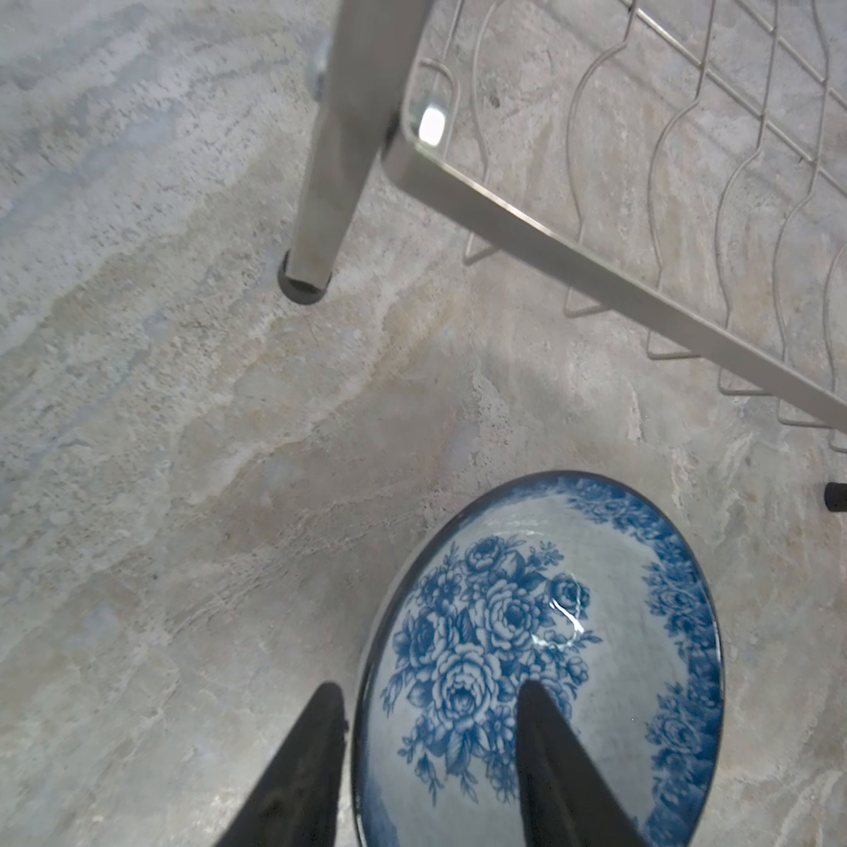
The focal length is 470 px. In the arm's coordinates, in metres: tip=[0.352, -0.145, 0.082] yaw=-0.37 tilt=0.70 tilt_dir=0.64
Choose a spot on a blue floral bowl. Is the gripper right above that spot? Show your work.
Blue floral bowl: at (552, 589)
Where the gripper would land: (348, 615)
Offset right in the picture ≈ 0.062 m
Offset up in the picture ≈ 0.007 m
Picture right, in the arm's axes = (cos(yaw), sin(yaw)) = (cos(-0.37), sin(-0.37)) = (0.932, -0.362)
Picture up, in the arm's axes = (-sin(yaw), cos(yaw)) = (0.362, 0.932)
Move = offset right * picture right + offset up * picture up = 0.062 * (0.932, -0.362) + 0.007 * (0.362, 0.932) = (0.060, -0.016) m
Target = tip + move = (0.352, -0.145) + (0.060, -0.016) = (0.412, -0.161) m
Distance to move = sqrt(0.060^2 + (-0.016)^2) = 0.062 m
Lined up (within 0.02 m)? 0.062 >= 0.02, so no
